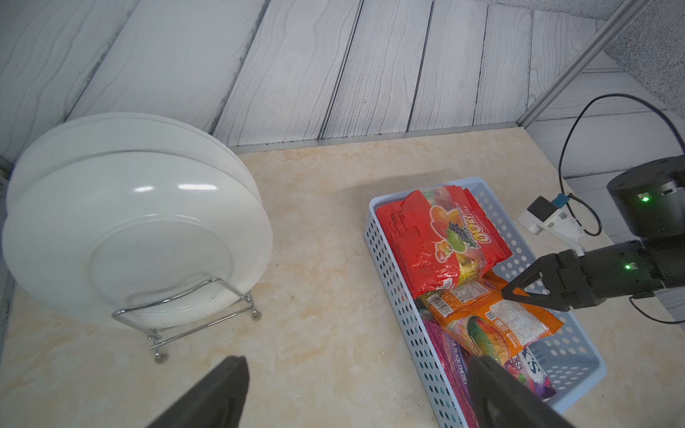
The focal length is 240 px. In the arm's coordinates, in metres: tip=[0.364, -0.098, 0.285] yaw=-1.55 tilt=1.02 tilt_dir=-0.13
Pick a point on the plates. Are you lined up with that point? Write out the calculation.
Plates: at (136, 222)
Spot straight below the gripper: (305, 374)
Gap right in the image ≈ -0.153 m
Gap up in the image ≈ 0.096 m
Image right, in the arm's axes = (cos(yaw), sin(yaw)) = (cos(-1.55), sin(-1.55)) = (0.021, -1.000)
Image up, in the arm's axes = (-sin(yaw), cos(yaw)) = (1.000, 0.021)
Move = gap right × image right + gap up × image up = -0.153 × (0.021, -1.000) + 0.096 × (1.000, 0.021) = (0.093, 0.155) m
New position = tip + move = (0.364, -0.098) + (0.093, 0.155) = (0.457, 0.057) m
Distance to move = √(0.093² + 0.155²) = 0.181 m
Lined up (within 0.02 m)? 0.181 ≥ 0.02, so no
